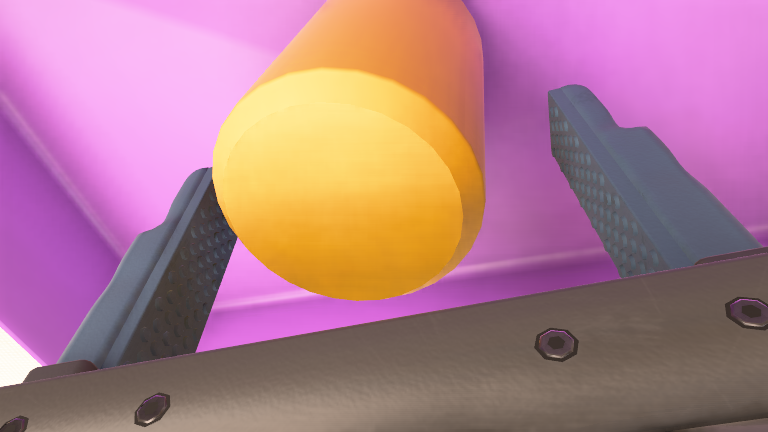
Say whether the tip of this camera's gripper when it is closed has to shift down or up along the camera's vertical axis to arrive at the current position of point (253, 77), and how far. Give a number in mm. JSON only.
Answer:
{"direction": "up", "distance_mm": 37}

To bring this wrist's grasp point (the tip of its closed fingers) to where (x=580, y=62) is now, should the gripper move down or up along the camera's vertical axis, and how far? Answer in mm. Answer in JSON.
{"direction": "up", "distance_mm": 36}

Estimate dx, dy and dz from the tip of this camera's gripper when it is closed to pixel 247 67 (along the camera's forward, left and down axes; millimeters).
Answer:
(46, 53, -40)

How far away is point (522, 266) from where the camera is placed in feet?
0.769

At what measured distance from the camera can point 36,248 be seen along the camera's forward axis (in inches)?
8.98

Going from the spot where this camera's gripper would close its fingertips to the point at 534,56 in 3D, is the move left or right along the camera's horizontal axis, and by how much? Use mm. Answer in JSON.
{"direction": "right", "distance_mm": 52}

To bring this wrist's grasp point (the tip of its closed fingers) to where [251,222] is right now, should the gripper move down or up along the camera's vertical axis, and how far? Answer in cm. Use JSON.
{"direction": "down", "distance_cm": 1.9}

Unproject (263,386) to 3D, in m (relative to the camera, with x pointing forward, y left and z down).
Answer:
(0.064, 0.015, 0.021)

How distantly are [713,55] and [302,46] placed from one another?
141 mm

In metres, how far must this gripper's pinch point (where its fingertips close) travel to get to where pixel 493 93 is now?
0.062

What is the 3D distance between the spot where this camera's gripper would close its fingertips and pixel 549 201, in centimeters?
9.4

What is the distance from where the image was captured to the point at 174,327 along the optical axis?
11.3 cm

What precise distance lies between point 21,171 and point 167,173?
0.062 meters

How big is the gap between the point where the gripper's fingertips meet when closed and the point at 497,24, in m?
0.066

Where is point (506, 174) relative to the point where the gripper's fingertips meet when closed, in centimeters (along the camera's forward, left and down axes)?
(5.8, -5.0, 0.0)

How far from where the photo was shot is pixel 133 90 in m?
0.211

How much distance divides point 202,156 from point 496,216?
0.132m

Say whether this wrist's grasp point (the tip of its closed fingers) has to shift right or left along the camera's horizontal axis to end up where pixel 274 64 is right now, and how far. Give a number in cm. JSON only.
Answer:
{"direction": "left", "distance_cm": 2.5}

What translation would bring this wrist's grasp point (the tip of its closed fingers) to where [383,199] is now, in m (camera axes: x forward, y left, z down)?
(-0.045, 0.000, 0.014)

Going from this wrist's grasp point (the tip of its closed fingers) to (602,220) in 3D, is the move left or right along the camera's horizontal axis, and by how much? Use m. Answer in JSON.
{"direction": "right", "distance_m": 0.048}
